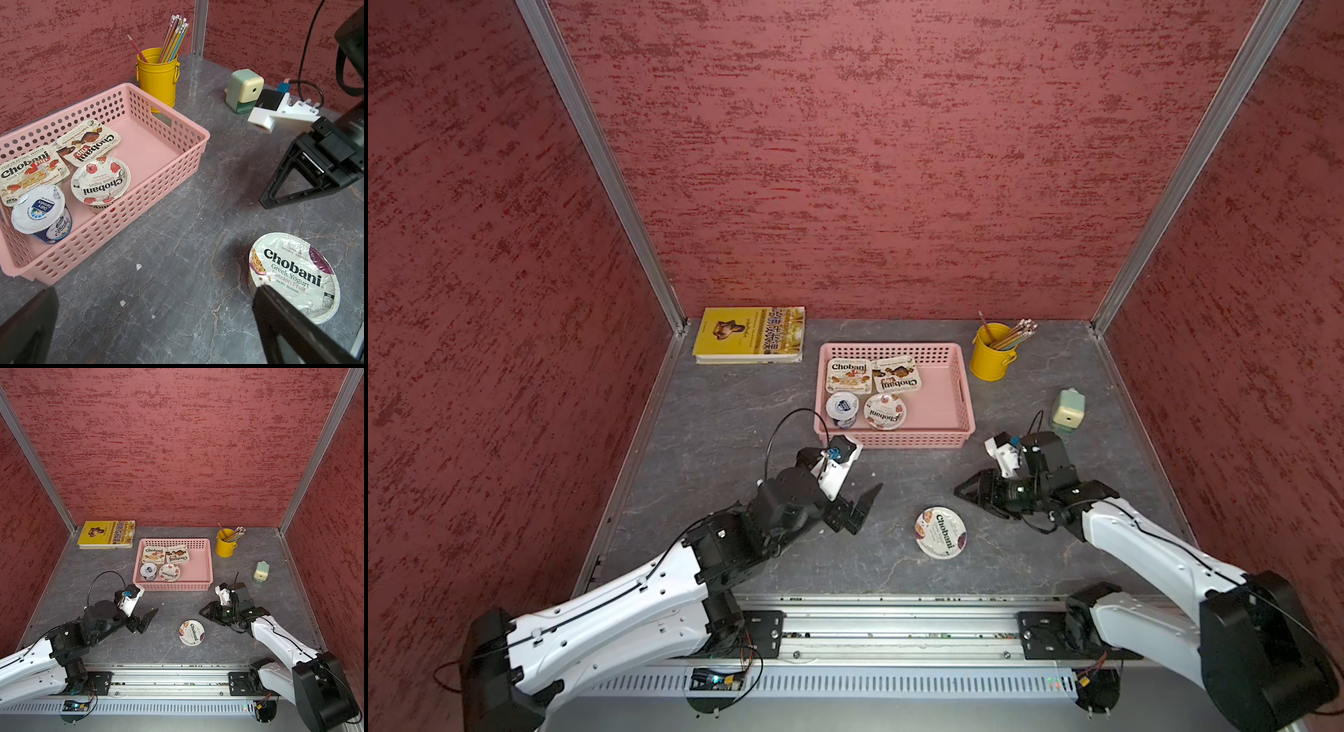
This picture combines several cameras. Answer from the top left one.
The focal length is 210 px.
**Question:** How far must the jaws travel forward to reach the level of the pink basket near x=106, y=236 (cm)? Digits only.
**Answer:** 17.9

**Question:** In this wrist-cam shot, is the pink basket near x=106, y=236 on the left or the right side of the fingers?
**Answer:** left

